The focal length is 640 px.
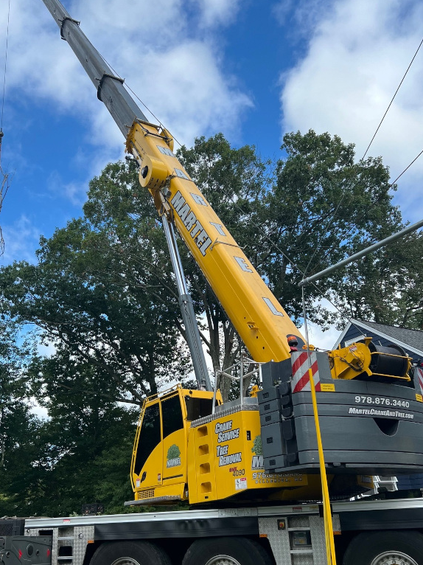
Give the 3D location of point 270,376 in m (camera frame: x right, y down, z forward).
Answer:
(0.76, 1.22, 8.34)

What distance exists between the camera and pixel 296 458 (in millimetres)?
7742

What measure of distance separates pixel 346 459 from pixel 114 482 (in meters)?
21.3

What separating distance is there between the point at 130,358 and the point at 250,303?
22.0 metres

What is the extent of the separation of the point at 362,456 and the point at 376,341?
638 inches

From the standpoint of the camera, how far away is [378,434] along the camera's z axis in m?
8.11

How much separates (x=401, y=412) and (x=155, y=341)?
74.7 feet

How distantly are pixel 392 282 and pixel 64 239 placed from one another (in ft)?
51.3

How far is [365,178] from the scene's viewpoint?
93.3ft

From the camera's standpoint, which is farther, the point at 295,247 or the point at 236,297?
the point at 295,247

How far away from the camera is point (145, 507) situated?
18.8m

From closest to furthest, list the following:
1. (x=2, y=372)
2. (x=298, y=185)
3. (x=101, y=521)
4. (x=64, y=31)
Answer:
(x=101, y=521)
(x=64, y=31)
(x=298, y=185)
(x=2, y=372)

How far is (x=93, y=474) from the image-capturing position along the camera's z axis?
29761mm

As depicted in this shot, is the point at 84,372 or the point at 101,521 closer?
the point at 101,521

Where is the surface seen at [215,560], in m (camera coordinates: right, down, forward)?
(0.06, 3.98, 9.12)

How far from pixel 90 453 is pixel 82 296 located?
8.23 m

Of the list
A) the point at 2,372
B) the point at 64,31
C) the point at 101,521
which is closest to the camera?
the point at 101,521

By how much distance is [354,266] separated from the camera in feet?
92.6

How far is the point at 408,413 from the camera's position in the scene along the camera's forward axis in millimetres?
8529

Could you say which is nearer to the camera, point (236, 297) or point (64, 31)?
point (236, 297)

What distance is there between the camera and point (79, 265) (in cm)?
2718

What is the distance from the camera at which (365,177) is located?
28401mm

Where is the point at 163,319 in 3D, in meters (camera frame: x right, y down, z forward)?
(-2.25, 1.73, 29.71)
